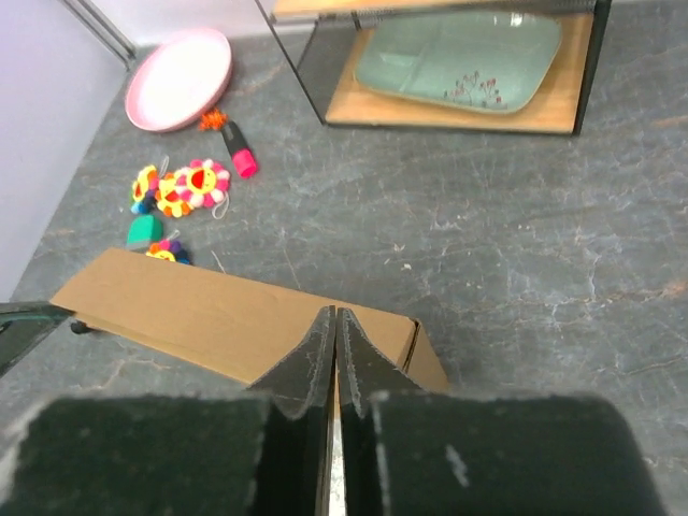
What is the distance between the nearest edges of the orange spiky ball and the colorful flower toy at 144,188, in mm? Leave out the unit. 86
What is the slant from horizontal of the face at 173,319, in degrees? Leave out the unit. 12
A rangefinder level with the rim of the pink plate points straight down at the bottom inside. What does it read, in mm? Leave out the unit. 22
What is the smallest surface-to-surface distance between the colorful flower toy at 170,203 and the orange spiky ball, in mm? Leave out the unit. 85
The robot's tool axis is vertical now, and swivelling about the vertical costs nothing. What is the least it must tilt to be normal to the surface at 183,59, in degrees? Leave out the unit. 12
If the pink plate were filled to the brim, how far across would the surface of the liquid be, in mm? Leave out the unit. 185
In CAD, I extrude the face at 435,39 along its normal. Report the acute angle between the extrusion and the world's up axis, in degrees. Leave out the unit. 9
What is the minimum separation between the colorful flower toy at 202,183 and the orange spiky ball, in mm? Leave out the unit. 68
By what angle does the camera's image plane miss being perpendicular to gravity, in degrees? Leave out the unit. 30
